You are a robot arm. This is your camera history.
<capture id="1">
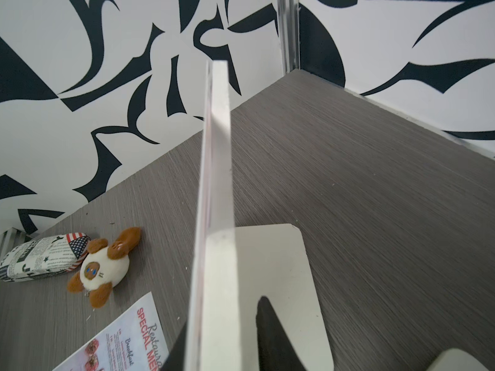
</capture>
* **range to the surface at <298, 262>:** 9.9 inches
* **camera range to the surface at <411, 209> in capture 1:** 10.3 inches
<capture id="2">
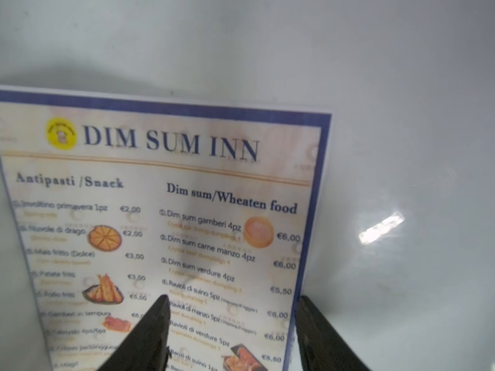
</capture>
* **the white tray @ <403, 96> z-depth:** 2.7 inches
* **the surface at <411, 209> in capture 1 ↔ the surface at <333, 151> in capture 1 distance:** 5.0 inches
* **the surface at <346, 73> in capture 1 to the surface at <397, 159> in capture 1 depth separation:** 5.0 inches
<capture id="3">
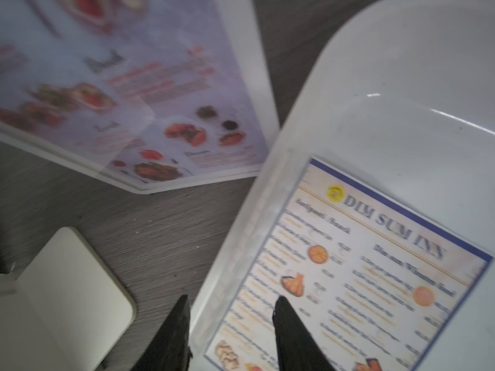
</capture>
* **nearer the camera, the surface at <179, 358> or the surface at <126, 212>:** The surface at <179, 358>
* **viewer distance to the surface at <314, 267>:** 7.1 inches
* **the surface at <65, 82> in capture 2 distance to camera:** 3.6 inches
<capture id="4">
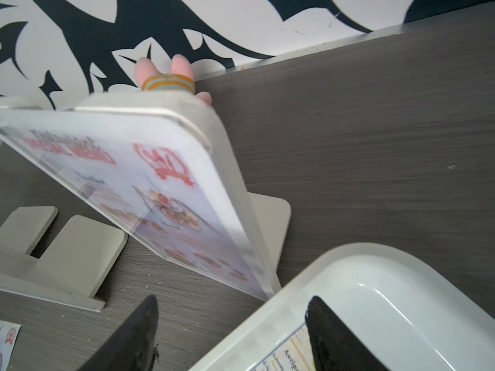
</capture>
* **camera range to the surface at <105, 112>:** 2.7 inches
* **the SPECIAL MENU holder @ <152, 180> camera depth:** 3.5 inches
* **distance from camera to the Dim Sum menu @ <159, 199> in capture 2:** 3.7 inches
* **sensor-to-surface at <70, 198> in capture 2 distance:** 3.8 inches
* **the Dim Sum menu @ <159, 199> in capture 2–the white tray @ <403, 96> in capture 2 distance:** 3.9 inches
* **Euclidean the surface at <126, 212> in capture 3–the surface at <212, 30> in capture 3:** 9.0 inches
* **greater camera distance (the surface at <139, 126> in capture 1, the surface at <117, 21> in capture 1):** The surface at <139, 126> in capture 1
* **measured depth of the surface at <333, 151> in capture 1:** 13.5 inches
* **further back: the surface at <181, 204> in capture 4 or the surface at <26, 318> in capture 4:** The surface at <26, 318> in capture 4
